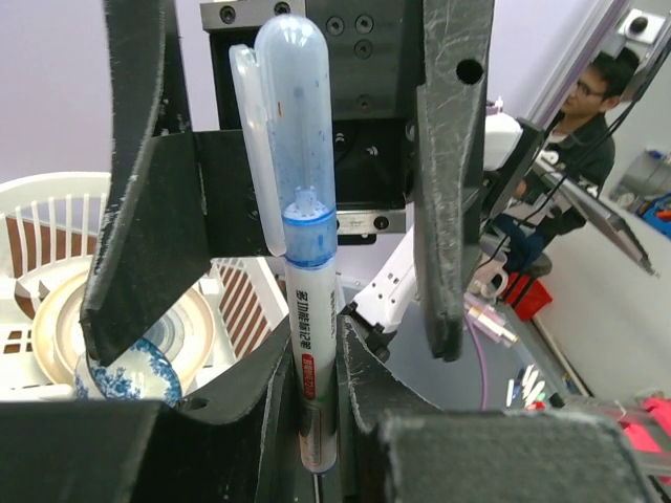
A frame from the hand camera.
Q1. Which one's nearer, pixel 42,267 or pixel 407,169? Answer in a sentence.
A1. Comparing pixel 42,267 with pixel 407,169, the nearer to the camera is pixel 407,169.

Q2. Which one's nearer, pixel 37,358 or pixel 552,348? Answer in a sentence.
A2. Comparing pixel 37,358 with pixel 552,348, the nearer to the camera is pixel 37,358.

Q3. Which one's nearer, pixel 55,359 or pixel 646,43? Answer in a sentence.
A3. Comparing pixel 55,359 with pixel 646,43, the nearer to the camera is pixel 55,359.

Q4. Measure how far pixel 646,43 and pixel 42,267 are from each other. Report lengths in mm. Answer in a sentence.
A4. The direct distance between pixel 646,43 and pixel 42,267 works out to 964 millimeters.

Q5. Need depth of pixel 426,177 from the camera. Report lengths in mm. Answer in a sentence.
A5. The depth of pixel 426,177 is 102 millimeters.

Q6. Roughly how far is pixel 552,348 from pixel 407,169 in the actual scene, in mm? Answer in a sentence.
A6. The distance of pixel 552,348 from pixel 407,169 is about 2882 millimeters.

Q7. If I drew a straight line from pixel 55,359 to pixel 426,177, how long would it be, in mm? Answer in a sentence.
A7. The direct distance between pixel 55,359 and pixel 426,177 works out to 515 millimeters.

